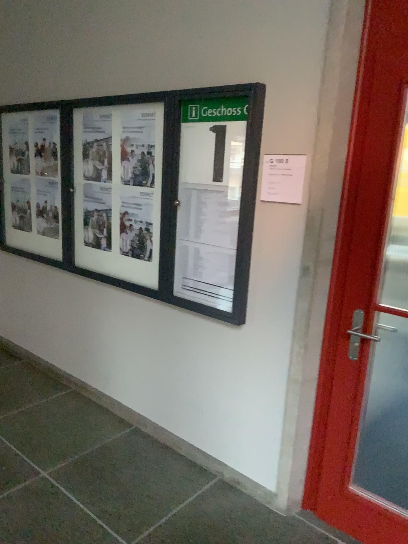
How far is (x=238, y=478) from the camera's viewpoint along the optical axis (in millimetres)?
2379

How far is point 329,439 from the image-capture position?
6.88 feet

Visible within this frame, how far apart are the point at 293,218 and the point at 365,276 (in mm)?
401

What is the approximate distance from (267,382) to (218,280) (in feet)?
1.85

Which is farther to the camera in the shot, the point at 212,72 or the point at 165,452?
the point at 165,452

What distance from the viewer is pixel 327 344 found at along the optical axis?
6.74 ft

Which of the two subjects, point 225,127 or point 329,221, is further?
point 225,127

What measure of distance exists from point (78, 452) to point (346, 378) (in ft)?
5.08

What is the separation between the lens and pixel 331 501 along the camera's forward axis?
6.97ft

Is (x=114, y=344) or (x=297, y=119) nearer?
(x=297, y=119)

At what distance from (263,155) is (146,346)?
4.53 ft

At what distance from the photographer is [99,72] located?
2.74 meters

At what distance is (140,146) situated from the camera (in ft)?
8.50

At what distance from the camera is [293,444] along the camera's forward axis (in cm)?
215

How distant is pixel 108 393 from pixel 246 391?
46.8 inches

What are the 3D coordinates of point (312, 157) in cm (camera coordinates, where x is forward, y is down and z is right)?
(190, -46, 46)

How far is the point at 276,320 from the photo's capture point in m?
2.13

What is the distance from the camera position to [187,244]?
2.44m

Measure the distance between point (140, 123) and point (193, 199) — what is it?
1.91 ft

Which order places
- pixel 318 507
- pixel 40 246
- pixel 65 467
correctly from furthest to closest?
pixel 40 246
pixel 65 467
pixel 318 507

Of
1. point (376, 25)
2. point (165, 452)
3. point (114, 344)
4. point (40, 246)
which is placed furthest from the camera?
point (40, 246)

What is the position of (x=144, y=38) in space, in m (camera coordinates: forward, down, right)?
(2.47, -1.25, -0.32)

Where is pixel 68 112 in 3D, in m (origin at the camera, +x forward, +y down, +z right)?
(2.98, -1.01, -0.89)
